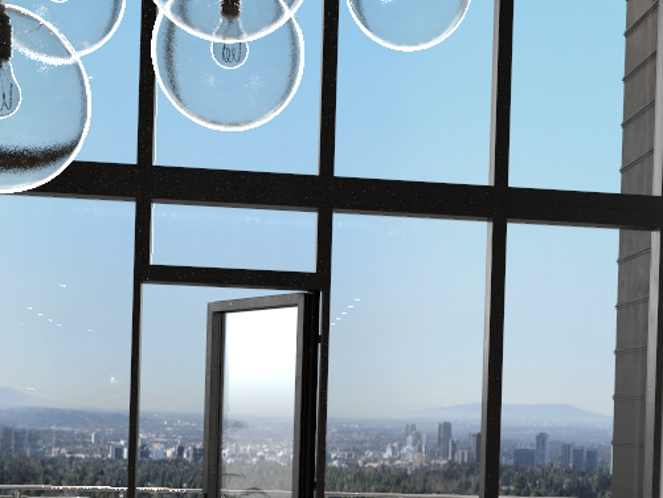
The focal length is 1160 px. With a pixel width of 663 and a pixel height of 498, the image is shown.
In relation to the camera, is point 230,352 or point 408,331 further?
point 230,352

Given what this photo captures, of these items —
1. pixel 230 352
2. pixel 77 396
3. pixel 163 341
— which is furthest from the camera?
pixel 163 341

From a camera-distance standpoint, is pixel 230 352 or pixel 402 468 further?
pixel 230 352

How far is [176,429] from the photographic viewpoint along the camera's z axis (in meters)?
22.6

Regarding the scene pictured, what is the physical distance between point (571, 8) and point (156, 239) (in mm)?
2372

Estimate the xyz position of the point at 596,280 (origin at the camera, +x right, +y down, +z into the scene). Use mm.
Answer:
(1336, 155, 5839)

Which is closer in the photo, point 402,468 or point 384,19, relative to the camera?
point 384,19

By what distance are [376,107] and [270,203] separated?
731mm

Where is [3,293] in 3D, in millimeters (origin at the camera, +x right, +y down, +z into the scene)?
(-1542, 218, 5580)

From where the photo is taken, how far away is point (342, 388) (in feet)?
18.5

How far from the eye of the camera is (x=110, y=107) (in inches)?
227

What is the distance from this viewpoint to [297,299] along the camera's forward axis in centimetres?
570

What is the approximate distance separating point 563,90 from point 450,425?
1777 millimetres

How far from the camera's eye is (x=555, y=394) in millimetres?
5734

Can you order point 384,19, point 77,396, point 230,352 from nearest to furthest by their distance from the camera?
point 384,19 → point 77,396 → point 230,352

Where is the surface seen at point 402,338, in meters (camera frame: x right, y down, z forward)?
(0.35, 0.44, 5.71)

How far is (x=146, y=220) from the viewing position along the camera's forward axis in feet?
18.3

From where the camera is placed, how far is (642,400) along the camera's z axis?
18.9ft

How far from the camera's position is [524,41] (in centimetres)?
599

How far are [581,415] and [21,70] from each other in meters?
4.66

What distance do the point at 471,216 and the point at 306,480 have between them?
1.52 m

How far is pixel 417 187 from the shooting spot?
18.8ft

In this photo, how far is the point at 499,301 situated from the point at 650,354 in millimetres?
844
